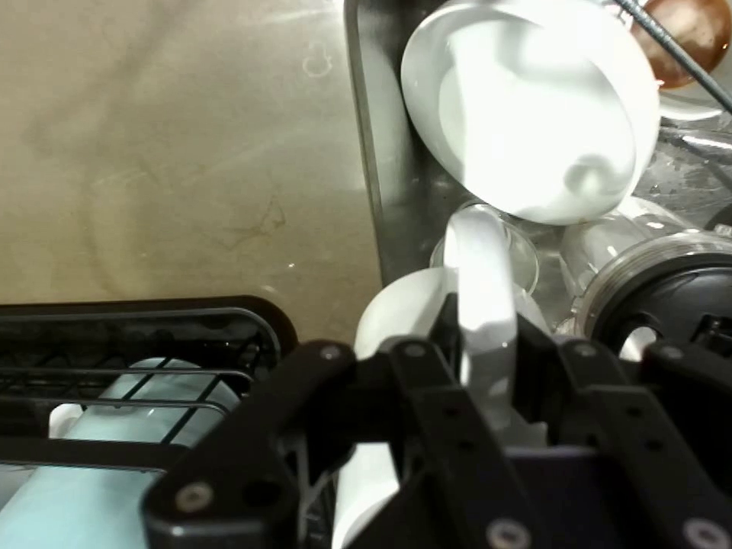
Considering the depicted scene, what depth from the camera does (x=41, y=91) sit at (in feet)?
0.97

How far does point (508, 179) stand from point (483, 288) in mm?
258

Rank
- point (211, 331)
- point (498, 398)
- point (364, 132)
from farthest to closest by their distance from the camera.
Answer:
point (211, 331), point (364, 132), point (498, 398)

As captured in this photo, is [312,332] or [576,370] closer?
[576,370]

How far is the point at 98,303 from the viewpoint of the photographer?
0.34 metres

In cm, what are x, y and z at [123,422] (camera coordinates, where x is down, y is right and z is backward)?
(7.0, -11.5, -26.6)

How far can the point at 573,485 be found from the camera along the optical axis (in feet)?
0.28

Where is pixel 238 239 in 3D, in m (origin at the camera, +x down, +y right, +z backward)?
(-0.019, -0.069, -0.304)

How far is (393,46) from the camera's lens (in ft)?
1.13

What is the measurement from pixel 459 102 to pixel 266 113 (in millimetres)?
148

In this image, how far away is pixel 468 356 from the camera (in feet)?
0.46

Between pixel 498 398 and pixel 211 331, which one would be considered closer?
pixel 498 398

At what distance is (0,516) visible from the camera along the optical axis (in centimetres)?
23.8

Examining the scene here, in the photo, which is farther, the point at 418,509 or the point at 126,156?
the point at 126,156

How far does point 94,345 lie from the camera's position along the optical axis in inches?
13.83

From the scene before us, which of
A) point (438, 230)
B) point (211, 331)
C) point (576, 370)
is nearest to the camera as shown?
point (576, 370)

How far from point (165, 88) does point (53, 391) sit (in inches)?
6.95

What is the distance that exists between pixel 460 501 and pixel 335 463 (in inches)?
2.22

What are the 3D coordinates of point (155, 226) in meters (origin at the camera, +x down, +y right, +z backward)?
(-0.027, -0.117, -0.313)

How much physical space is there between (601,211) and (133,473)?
294 millimetres

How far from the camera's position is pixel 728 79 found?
0.35 m

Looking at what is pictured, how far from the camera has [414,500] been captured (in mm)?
83

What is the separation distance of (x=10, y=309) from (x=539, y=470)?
366mm
